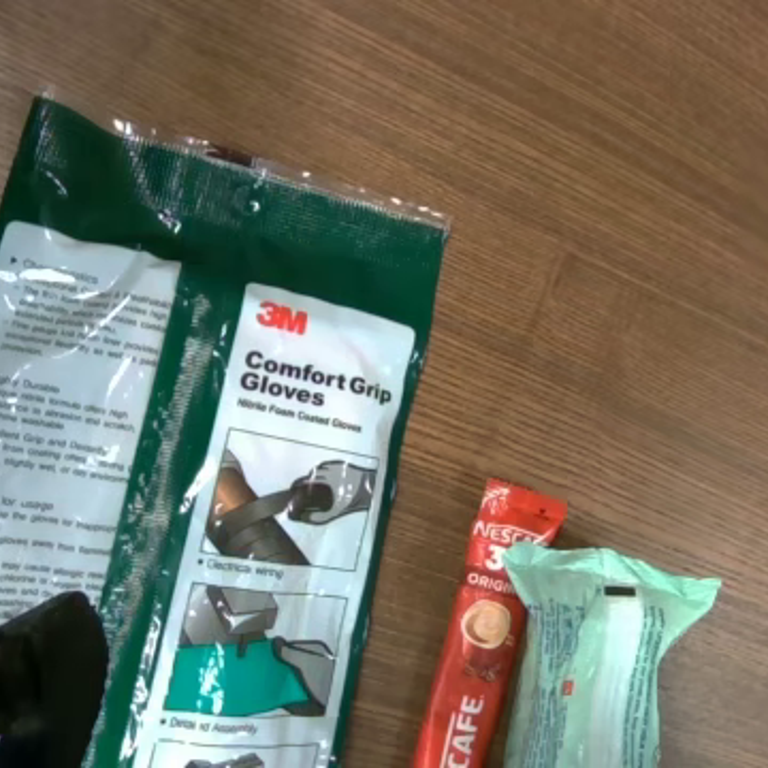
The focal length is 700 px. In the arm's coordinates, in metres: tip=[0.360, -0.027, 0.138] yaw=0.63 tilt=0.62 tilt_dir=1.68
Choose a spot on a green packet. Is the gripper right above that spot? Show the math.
Green packet: pixel (193, 344)
Going straight down, the gripper lands at: (322, 519)
Offset right in the image ≈ -0.041 m
Offset up in the image ≈ 0.054 m
Image right, in the arm's axes = (cos(yaw), sin(yaw)) = (cos(0.63), sin(0.63)) = (0.808, 0.589)
Image up, in the arm's axes = (-sin(yaw), cos(yaw)) = (-0.589, 0.808)
Move = offset right × image right + offset up × image up = -0.041 × (0.808, 0.589) + 0.054 × (-0.589, 0.808) = (-0.065, 0.019) m
New position = tip + move = (0.360, -0.027) + (-0.065, 0.019) = (0.295, -0.008) m
Distance to move = √((-0.065)² + 0.019²) = 0.068 m
Lined up (within 0.02 m)? 0.068 ≥ 0.02, so no
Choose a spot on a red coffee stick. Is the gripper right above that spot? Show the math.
Red coffee stick: pixel (519, 513)
Going straight down, the gripper lands at: (322, 519)
Offset right in the image ≈ 0.071 m
Offset up in the image ≈ -0.001 m
Image right, in the arm's axes = (cos(yaw), sin(yaw)) = (cos(0.63), sin(0.63)) = (0.808, 0.589)
Image up, in the arm's axes = (-sin(yaw), cos(yaw)) = (-0.589, 0.808)
Move = offset right × image right + offset up × image up = 0.071 × (0.808, 0.589) + (-0.001) × (-0.589, 0.808) = (0.058, 0.041) m
New position = tip + move = (0.360, -0.027) + (0.058, 0.041) = (0.418, 0.014) m
Distance to move = √(0.058² + 0.041²) = 0.071 m
Lined up (within 0.02 m)? 0.071 ≥ 0.02, so no
